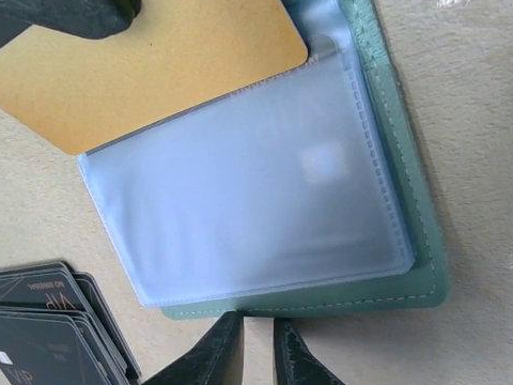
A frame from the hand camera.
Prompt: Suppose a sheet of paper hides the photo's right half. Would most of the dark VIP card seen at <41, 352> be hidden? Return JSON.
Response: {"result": "no"}

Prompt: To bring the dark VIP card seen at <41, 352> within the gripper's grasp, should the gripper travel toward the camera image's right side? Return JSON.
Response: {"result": "no"}

